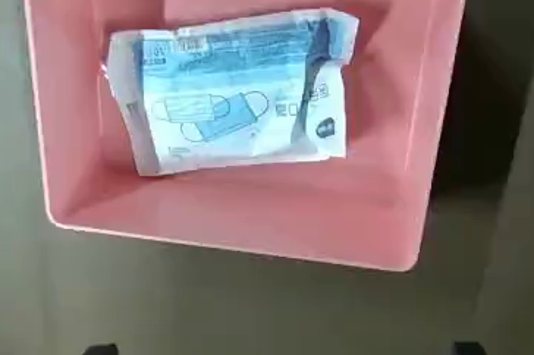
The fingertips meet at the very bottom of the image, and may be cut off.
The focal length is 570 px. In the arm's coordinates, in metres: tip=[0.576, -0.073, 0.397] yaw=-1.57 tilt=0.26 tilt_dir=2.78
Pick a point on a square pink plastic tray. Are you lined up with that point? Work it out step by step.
Square pink plastic tray: pixel (245, 247)
Spot straight below the gripper: (353, 60)
Offset right in the picture ≈ -0.086 m
Offset up in the picture ≈ -0.142 m
Picture right, in the arm's axes = (cos(yaw), sin(yaw)) = (cos(-1.57), sin(-1.57)) = (0.001, -1.000)
Picture up, in the arm's axes = (-sin(yaw), cos(yaw)) = (1.000, 0.001)
Move = offset right × picture right + offset up × picture up = -0.086 × (0.001, -1.000) + (-0.142) × (1.000, 0.001) = (-0.142, 0.086) m
Goal = tip + move = (0.576, -0.073) + (-0.142, 0.086) = (0.434, 0.013) m
Length of the move = √((-0.142)² + 0.086²) = 0.166 m
Lined up (within 0.02 m)? 0.166 ≥ 0.02, so no
